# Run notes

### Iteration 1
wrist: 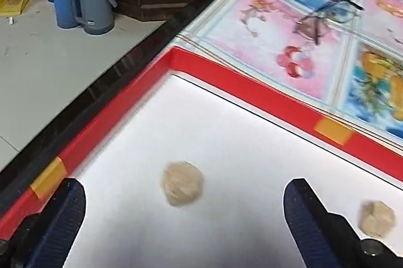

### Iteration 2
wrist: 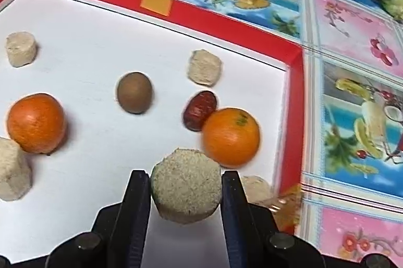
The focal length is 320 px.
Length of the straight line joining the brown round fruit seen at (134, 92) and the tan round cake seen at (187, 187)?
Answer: 8.5cm.
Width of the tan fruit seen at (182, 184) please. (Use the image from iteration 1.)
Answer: 2.5cm.
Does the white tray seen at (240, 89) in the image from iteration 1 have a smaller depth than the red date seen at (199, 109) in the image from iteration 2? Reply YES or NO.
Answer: NO.
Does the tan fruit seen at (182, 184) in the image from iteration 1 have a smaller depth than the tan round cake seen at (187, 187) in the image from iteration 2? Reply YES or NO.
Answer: NO.
